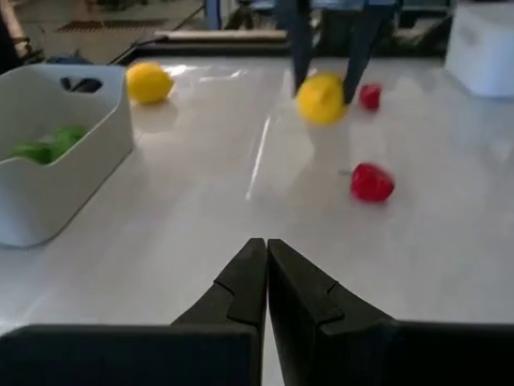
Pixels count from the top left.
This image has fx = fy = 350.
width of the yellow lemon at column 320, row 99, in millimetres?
Approx. 41 millimetres
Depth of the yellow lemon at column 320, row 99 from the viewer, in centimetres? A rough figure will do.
Approx. 30 centimetres
